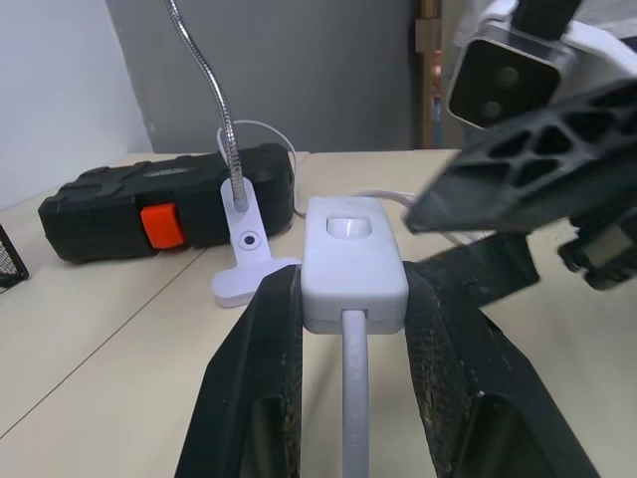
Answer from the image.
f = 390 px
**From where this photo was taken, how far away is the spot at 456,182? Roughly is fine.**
Around 10cm.

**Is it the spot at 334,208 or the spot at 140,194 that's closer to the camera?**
The spot at 334,208.

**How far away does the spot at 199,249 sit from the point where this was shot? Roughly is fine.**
Around 45cm.

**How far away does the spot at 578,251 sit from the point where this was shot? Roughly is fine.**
Around 14cm.

